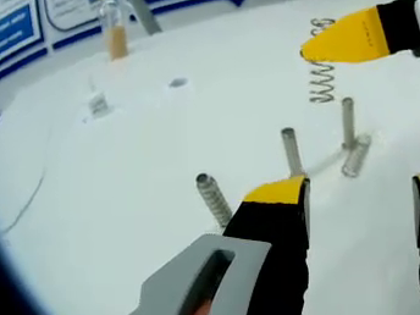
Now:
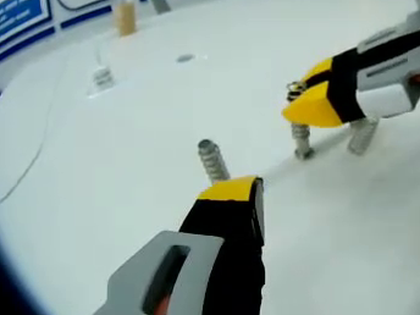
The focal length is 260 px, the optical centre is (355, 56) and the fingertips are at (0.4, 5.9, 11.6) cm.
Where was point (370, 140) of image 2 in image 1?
[362, 162]
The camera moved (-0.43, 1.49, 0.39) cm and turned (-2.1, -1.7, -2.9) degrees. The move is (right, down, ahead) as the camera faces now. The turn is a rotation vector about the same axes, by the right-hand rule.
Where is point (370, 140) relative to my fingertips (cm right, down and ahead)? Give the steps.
Same point in image 1: (362, 162)
Lens distortion: too large to triangulate
Depth by eye ≈ 24.0 cm
Right of the camera ≈ 1.4 cm
Down from the camera ≈ 8.0 cm
From the fingertips = (right, down, depth) − fingertips = (1.4, 8.0, 24.0) − (0.4, 5.9, 11.6) = (1.0, 2.1, 12.4) cm
If I closed now, would that point be between the fingertips? no
